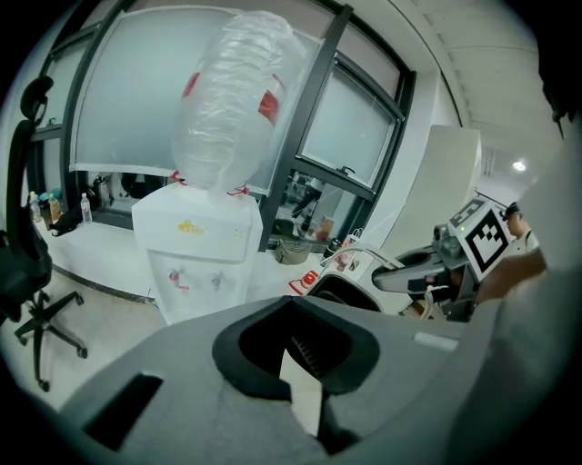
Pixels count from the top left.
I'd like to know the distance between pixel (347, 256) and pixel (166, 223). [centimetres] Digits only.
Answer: 117.7
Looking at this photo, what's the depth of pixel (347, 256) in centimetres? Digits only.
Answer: 111.0
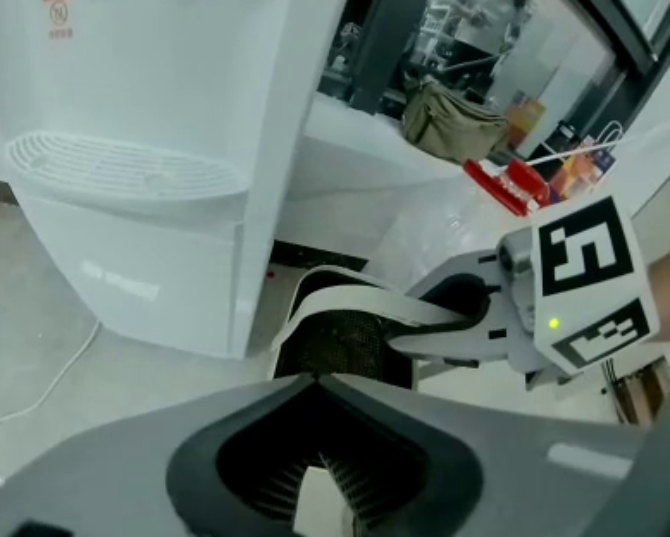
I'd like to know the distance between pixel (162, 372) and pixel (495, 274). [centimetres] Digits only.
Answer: 58.0
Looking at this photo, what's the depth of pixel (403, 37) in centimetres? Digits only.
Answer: 48.3
